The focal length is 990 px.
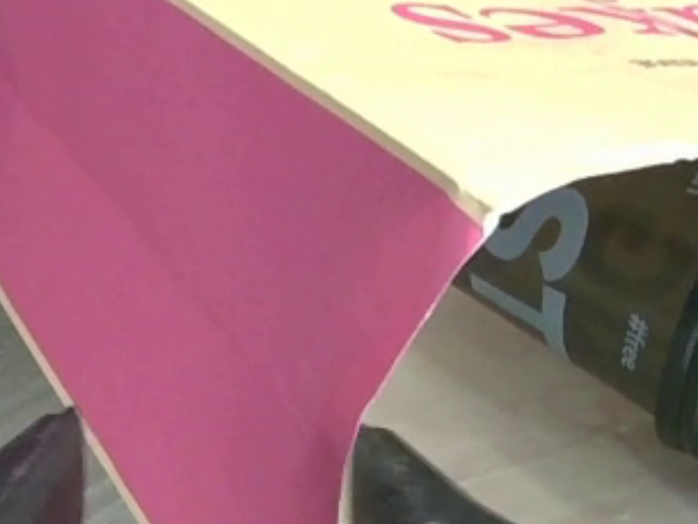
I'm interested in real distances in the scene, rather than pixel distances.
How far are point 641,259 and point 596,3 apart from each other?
0.066 metres

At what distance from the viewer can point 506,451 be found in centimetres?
26.3

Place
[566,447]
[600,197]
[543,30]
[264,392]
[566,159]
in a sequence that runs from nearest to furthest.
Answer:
[566,159] < [264,392] < [543,30] < [600,197] < [566,447]

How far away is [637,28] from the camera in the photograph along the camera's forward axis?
0.595ft

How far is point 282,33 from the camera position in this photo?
144 millimetres

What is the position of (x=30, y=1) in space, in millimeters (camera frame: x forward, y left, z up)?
(205, 67, 55)

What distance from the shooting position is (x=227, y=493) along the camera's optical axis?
0.517 feet

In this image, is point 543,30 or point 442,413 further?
point 442,413

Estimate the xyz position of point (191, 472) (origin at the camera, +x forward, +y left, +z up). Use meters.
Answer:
(0.167, 0.027, -0.036)

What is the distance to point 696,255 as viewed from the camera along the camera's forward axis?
22.5 centimetres

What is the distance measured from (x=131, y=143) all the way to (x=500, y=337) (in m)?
0.154

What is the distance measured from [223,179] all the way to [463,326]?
0.537 feet

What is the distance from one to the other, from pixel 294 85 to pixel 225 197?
0.079ft

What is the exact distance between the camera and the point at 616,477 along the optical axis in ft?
0.850

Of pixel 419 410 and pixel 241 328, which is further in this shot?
pixel 419 410

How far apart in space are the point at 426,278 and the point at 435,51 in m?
0.049

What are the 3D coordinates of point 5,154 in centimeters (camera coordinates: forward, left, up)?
(23.2, 8.3, 2.6)

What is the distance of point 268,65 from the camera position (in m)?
0.134

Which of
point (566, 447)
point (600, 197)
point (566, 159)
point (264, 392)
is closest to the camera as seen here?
point (566, 159)

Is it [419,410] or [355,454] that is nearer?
[355,454]

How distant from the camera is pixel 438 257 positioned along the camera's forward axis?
0.364ft

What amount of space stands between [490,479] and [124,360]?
11.1 cm

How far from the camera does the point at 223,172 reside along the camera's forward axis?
0.482 ft
